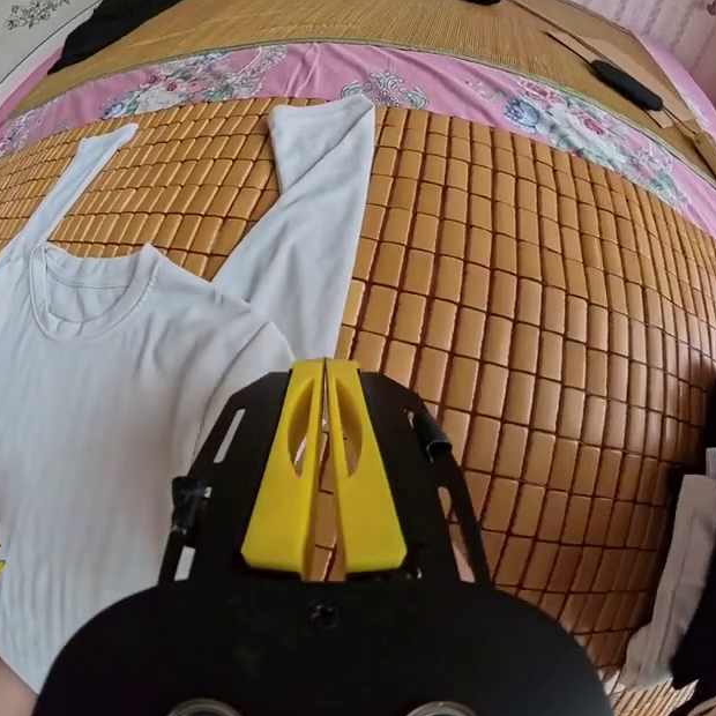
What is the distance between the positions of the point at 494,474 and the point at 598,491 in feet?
0.29

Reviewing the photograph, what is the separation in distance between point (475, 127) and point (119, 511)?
450 millimetres

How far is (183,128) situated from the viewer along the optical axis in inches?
10.56

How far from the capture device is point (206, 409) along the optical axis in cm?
19.2

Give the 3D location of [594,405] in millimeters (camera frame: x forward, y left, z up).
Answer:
(197, -170, -33)

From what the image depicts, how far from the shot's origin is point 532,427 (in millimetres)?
194

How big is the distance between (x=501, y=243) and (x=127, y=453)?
31.6cm

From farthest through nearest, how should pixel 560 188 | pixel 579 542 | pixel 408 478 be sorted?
pixel 560 188, pixel 579 542, pixel 408 478

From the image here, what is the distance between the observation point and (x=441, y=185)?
0.24m

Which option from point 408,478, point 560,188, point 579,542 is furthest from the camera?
point 560,188

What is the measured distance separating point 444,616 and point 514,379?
0.18m

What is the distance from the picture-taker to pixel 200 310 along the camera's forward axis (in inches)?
8.20

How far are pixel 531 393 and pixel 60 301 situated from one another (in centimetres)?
39.6

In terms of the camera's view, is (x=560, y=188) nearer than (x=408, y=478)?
No

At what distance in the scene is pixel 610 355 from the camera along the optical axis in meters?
0.21

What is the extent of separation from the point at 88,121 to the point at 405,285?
0.53 metres

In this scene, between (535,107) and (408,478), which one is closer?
(408,478)

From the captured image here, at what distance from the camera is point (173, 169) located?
0.25 m

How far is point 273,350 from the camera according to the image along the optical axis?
200mm

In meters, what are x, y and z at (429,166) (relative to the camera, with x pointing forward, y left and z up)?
(0.244, -0.063, 0.160)

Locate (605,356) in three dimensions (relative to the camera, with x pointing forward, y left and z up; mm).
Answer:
(206, -188, 2)

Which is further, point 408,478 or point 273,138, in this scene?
point 273,138

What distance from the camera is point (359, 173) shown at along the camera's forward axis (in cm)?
24.0
